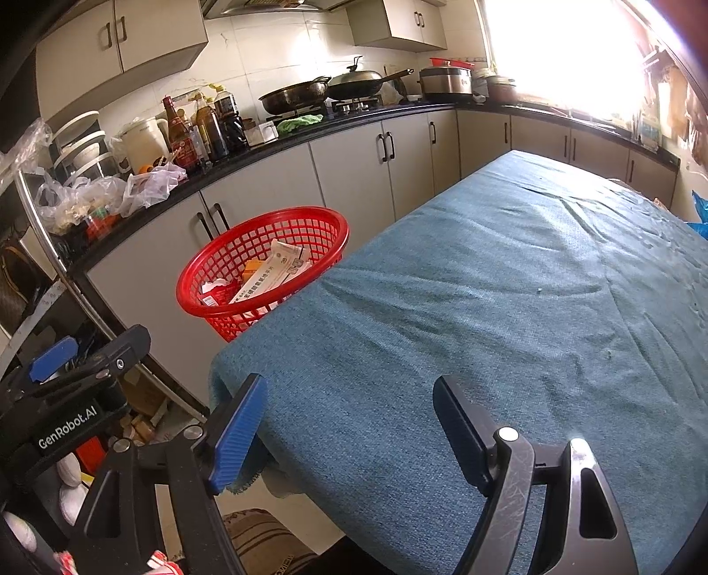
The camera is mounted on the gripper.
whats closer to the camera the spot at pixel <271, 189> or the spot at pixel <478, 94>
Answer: The spot at pixel <271, 189> is closer to the camera.
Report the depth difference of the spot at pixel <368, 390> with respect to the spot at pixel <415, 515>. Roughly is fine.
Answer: Around 5 cm deeper.
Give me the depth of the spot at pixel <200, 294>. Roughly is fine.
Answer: About 30 cm.
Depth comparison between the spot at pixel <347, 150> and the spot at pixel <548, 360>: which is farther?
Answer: The spot at pixel <347, 150>.
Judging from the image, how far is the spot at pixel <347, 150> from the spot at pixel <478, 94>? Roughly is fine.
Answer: I'd say 138 cm.
